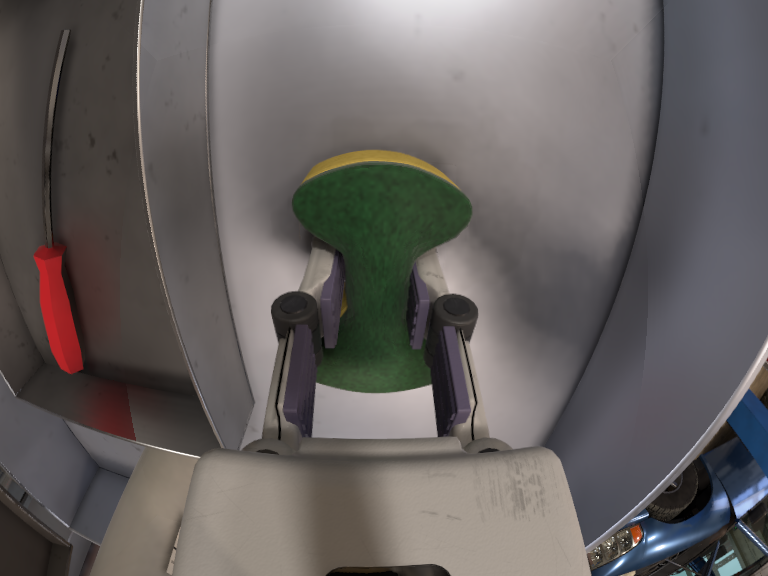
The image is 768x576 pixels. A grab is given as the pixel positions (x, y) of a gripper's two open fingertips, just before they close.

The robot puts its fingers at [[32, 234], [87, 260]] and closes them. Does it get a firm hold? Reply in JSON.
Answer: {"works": true}

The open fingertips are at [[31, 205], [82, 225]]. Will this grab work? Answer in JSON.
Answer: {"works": true}

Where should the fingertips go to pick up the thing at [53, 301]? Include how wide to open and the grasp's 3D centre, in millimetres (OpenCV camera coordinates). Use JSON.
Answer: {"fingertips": [[38, 244], [79, 261]], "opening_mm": 43, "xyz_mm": [-195, -21, 133]}

